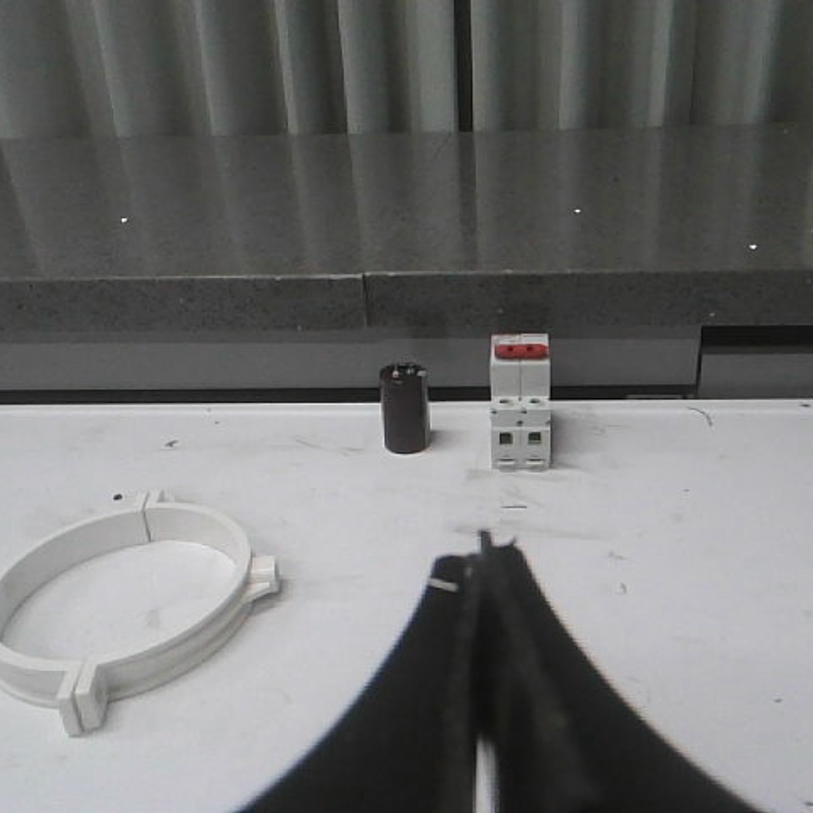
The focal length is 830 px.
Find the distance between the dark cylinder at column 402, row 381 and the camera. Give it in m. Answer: 0.514
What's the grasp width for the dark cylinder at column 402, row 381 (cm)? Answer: 2.9
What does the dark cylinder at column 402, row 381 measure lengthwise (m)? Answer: 0.057
